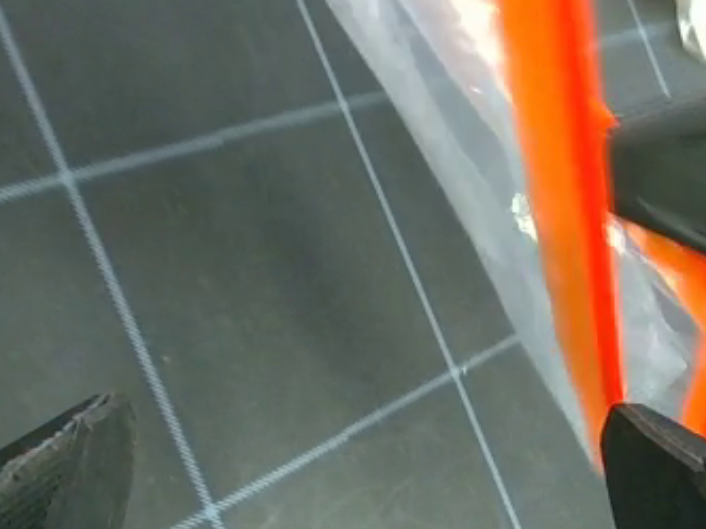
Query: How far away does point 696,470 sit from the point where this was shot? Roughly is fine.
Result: 104 millimetres.
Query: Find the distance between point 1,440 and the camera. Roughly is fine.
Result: 222 millimetres.
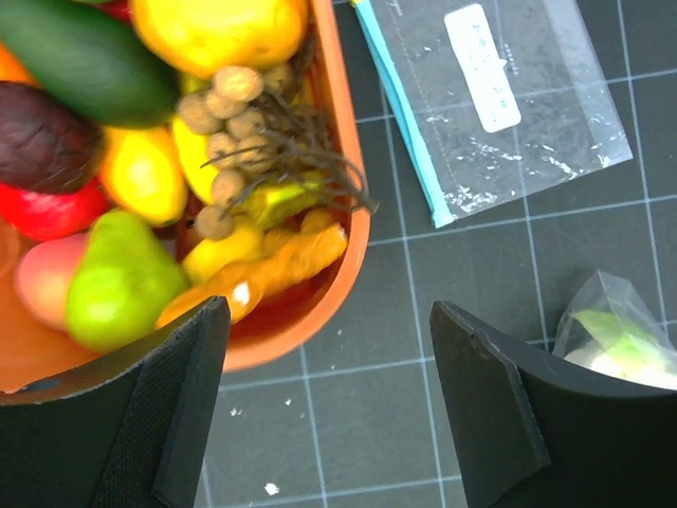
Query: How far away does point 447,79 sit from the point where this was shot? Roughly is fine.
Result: 358 millimetres.
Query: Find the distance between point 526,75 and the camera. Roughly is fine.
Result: 357 millimetres.
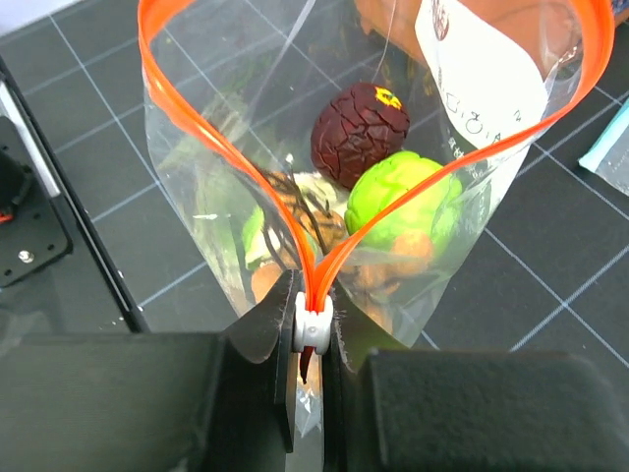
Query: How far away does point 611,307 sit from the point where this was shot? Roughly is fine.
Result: 311 millimetres.
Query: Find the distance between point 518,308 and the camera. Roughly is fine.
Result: 314 millimetres.
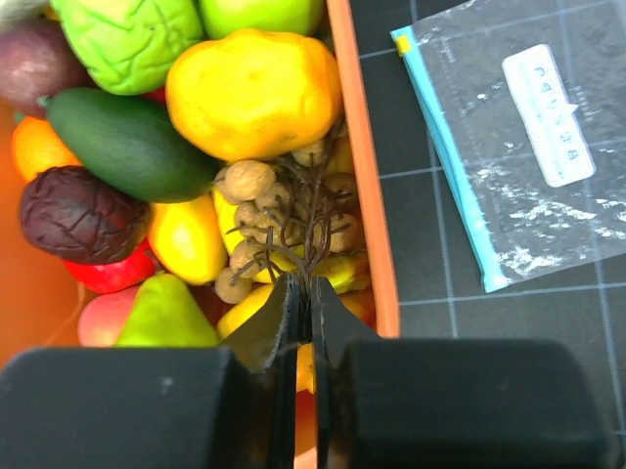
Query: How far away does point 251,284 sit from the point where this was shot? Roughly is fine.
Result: 249 millimetres.
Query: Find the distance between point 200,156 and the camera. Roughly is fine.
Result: 227 millimetres.
